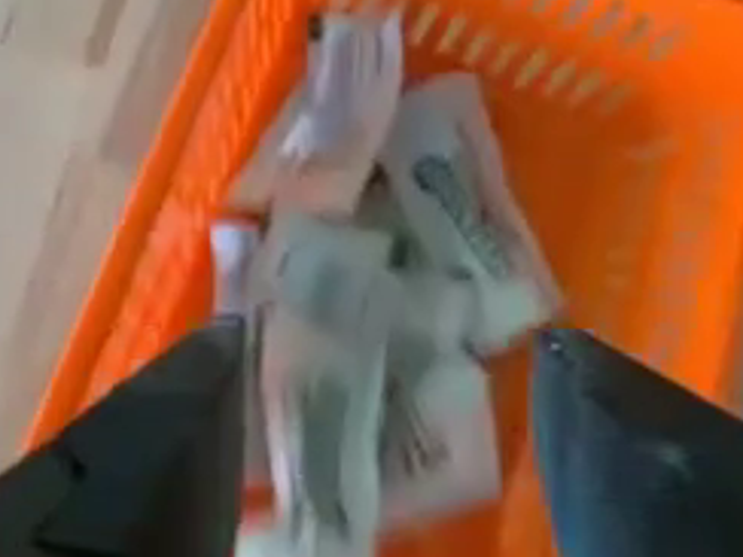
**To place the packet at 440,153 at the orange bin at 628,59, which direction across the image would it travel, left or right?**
right

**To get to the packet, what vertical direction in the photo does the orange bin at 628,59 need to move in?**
down

